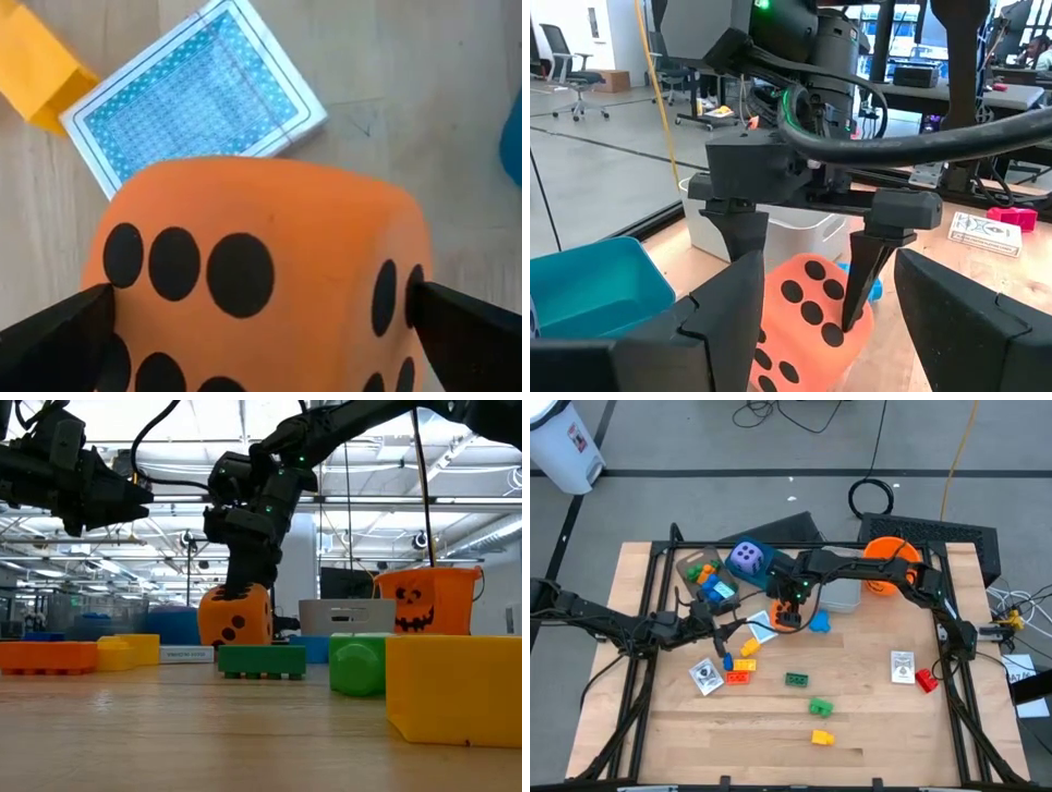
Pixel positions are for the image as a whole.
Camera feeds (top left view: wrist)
> How far forward, along the gripper's axis, is the blue-backed playing card at (194,100) from the tips of the jaws?
Around 56 mm
> L/R offset to the blue-backed playing card at (194,100) from the tips?
21 mm left
